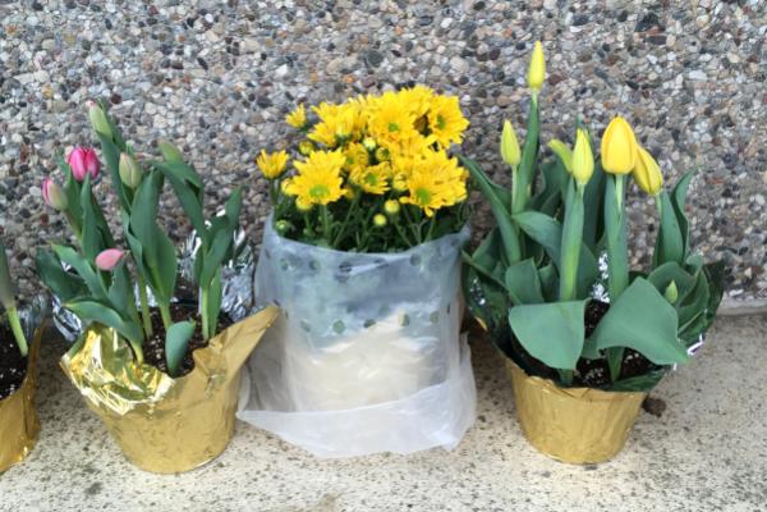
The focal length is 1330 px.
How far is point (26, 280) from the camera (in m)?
1.55
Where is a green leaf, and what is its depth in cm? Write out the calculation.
Location: (496, 210)
Opposite edges: (462, 155), (519, 259)
Span in the image = sqrt((519 - 462)**2 + (259 - 155)**2) = 119 px
Physical span ~ 11.7 cm
Depth = focal length * physical span / span in the image = 1330 * 11.7 / 119 = 130.8 cm
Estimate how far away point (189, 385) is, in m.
1.30
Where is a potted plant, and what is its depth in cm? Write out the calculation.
Location: (587, 287)
Opposite edges: (537, 45), (598, 460)
Span in the image = sqrt((598 - 537)**2 + (460 - 45)**2) = 419 px
Physical span ~ 41.1 cm
Depth = focal length * physical span / span in the image = 1330 * 41.1 / 419 = 130.5 cm
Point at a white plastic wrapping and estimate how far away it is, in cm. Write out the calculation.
Location: (361, 350)
Opposite edges: (256, 301), (473, 380)
Span in the image = sqrt((473 - 256)**2 + (380 - 301)**2) = 231 px
Physical span ~ 24.0 cm
Depth = focal length * physical span / span in the image = 1330 * 24.0 / 231 = 138.2 cm
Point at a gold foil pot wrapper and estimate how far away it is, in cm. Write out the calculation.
Location: (164, 400)
Opposite edges: (87, 400), (238, 389)
Span in the image = sqrt((238 - 87)**2 + (400 - 389)**2) = 151 px
Physical span ~ 15.0 cm
Depth = focal length * physical span / span in the image = 1330 * 15.0 / 151 = 132.1 cm
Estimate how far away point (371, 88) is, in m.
1.47
